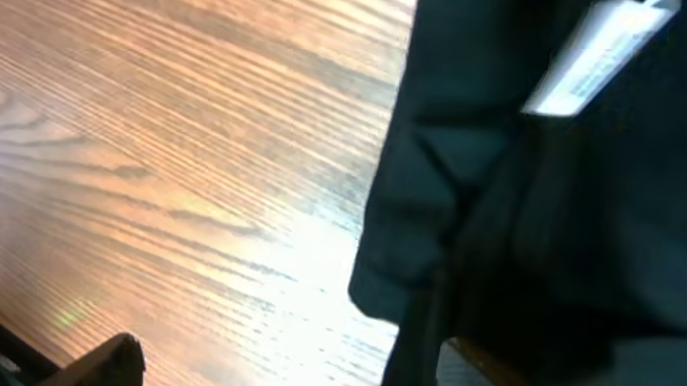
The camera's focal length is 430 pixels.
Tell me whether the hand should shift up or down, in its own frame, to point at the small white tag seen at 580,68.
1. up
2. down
1

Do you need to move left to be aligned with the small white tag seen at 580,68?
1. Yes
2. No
2

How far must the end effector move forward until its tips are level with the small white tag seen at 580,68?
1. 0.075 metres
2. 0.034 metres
1

